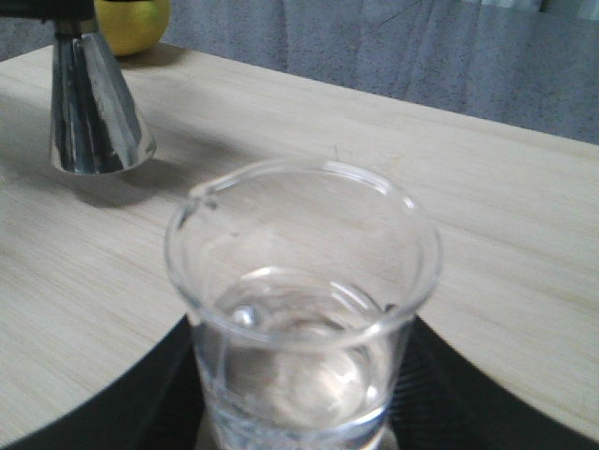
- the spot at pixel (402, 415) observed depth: 3.9 in
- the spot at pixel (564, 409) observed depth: 4.7 in
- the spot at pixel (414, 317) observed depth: 4.2 in
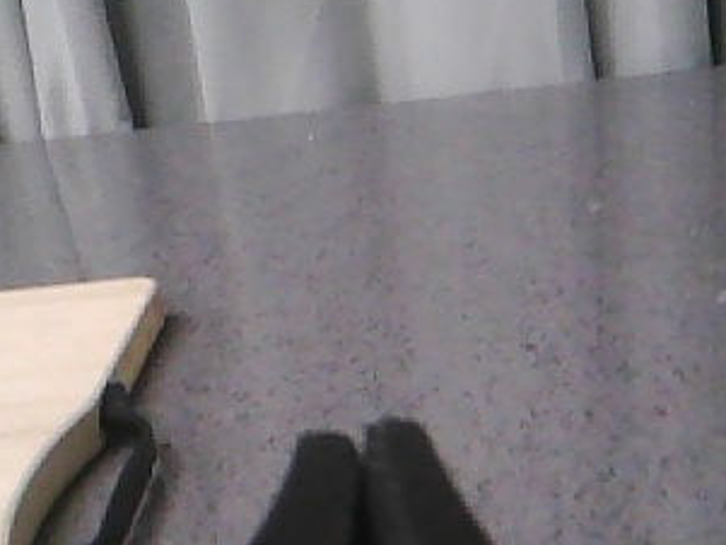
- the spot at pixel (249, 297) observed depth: 18.4 in
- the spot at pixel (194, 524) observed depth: 12.7 in
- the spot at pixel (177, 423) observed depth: 14.8 in
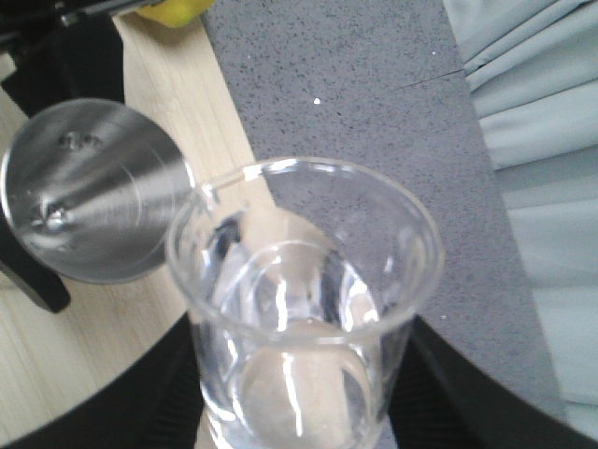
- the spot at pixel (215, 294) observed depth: 3.9 in
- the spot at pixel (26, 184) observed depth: 4.3 in
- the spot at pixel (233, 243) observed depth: 4.0 in
